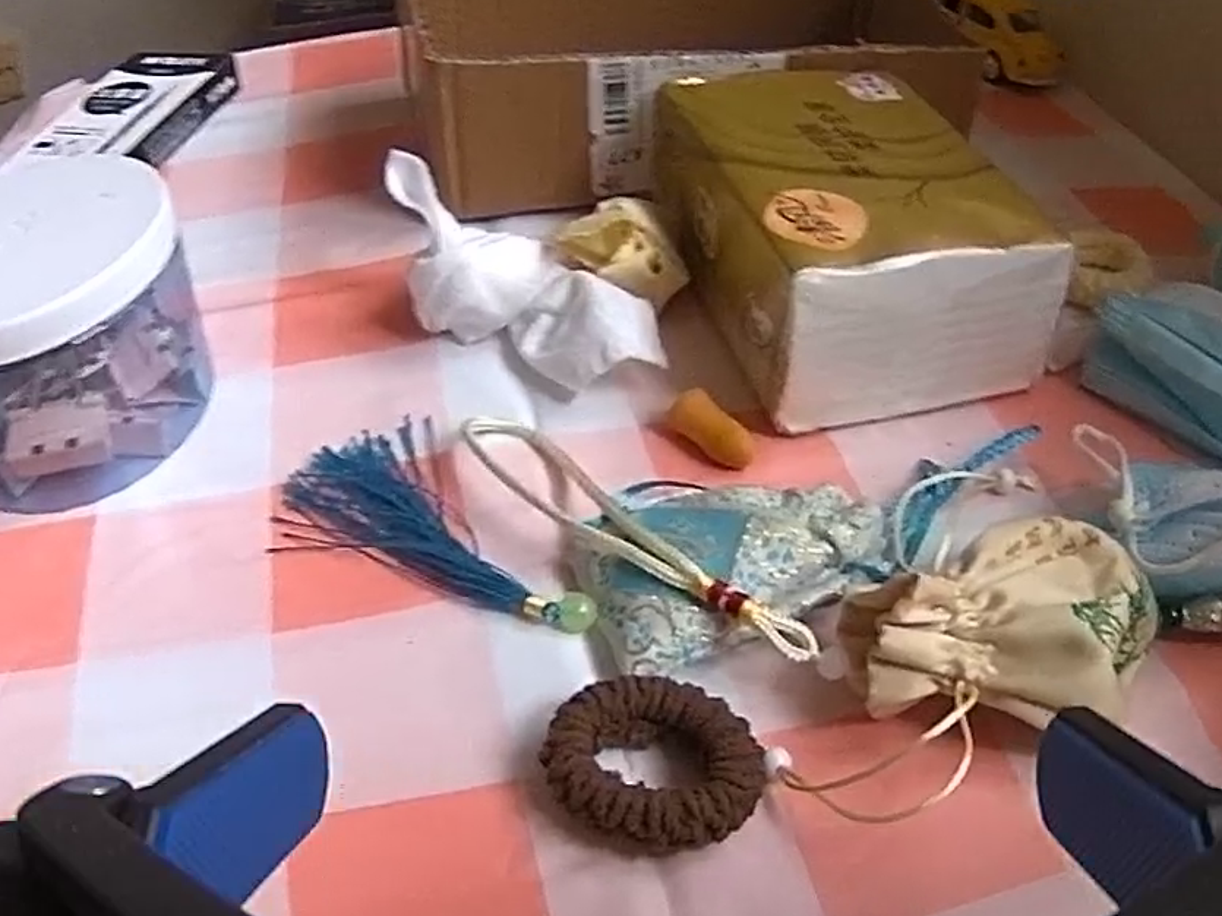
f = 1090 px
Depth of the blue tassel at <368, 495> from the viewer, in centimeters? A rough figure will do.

30 cm

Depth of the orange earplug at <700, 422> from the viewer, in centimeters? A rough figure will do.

32 cm

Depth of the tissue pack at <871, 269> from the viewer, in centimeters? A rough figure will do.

30 cm

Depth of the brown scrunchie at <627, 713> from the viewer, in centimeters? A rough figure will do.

24 cm

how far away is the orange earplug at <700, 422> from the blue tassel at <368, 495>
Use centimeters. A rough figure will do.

10 cm

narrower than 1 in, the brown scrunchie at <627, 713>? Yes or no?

No

